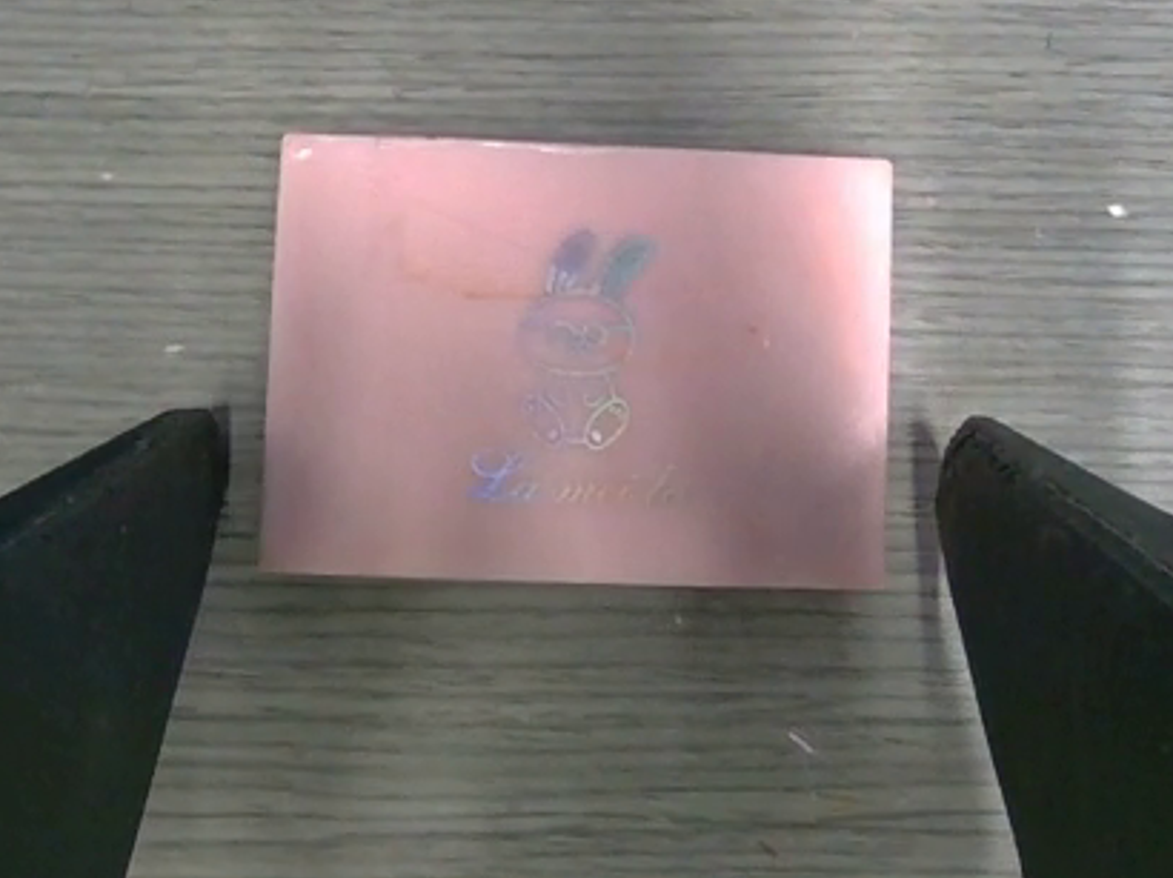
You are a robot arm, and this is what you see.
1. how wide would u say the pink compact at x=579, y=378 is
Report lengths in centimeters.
5.3
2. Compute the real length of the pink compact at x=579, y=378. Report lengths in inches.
3.0
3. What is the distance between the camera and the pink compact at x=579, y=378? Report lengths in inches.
5.9
